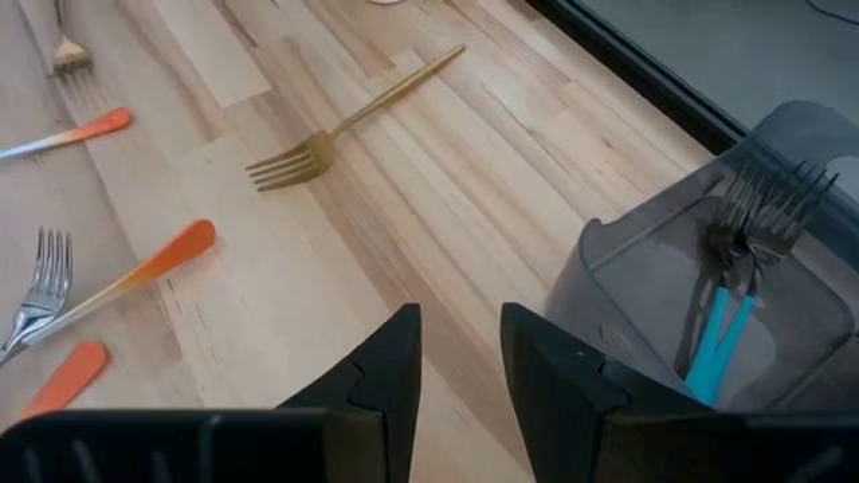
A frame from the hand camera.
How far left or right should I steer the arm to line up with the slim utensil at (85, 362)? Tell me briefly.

Close to 0.196 metres left.

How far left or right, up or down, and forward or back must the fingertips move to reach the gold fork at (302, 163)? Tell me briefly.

To get to the gold fork at (302, 163): 0.095 metres left, 0.003 metres up and 0.201 metres forward.

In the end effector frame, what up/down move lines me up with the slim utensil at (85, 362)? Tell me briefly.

Go 0.087 metres down.

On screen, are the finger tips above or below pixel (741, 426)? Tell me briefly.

In the frame, the finger tips are above pixel (741, 426).

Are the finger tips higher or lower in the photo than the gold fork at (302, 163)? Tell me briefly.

In the photo, the finger tips appear lower than the gold fork at (302, 163).

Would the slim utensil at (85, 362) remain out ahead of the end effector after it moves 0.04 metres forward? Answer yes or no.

yes

